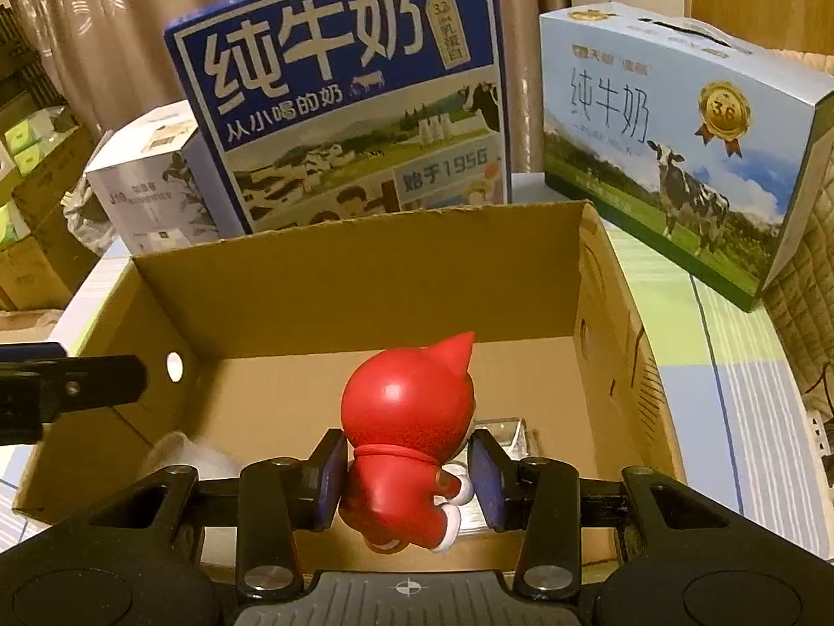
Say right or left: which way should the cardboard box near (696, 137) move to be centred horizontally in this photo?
left

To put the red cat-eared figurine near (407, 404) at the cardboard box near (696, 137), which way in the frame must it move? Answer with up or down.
up

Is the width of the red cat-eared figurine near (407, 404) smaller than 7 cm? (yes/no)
yes

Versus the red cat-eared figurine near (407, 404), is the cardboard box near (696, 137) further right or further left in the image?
right

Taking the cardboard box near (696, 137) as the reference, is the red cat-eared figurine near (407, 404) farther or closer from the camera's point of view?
closer

